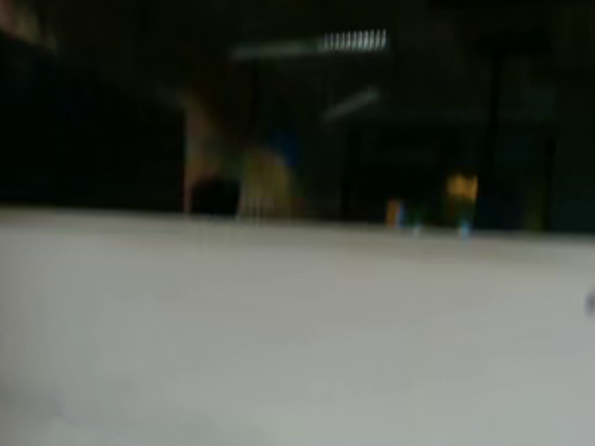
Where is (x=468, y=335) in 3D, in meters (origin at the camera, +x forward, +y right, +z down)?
(0.638, 0.174, 0.114)

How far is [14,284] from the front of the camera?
2.899ft

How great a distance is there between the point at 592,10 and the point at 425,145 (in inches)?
16.31

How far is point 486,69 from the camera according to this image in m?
1.320

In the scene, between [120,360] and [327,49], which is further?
[327,49]

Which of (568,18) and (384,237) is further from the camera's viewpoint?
(568,18)

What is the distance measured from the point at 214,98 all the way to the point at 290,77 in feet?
0.577

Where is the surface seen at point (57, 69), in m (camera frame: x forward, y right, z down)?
(1.348, -0.501, -0.320)

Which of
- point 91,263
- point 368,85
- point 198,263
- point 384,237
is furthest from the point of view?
point 368,85

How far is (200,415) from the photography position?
74.8 centimetres

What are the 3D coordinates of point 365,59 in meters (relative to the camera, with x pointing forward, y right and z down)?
(1.387, 0.145, -0.349)

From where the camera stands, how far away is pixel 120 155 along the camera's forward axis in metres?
1.377

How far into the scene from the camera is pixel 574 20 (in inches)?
50.60

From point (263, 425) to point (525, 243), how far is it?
13.81 inches

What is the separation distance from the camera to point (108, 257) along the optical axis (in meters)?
0.826

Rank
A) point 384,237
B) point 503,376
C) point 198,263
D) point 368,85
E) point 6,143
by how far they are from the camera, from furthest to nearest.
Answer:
point 368,85 > point 6,143 > point 198,263 > point 384,237 > point 503,376

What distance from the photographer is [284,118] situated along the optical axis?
142.2 centimetres

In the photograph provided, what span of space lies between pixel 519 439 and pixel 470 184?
73.6 centimetres

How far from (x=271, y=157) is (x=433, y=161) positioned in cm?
34.0

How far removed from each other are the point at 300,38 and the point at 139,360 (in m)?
0.902

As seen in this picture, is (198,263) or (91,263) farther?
(91,263)

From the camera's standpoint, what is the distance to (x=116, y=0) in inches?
54.96

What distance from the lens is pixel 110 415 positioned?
799 mm
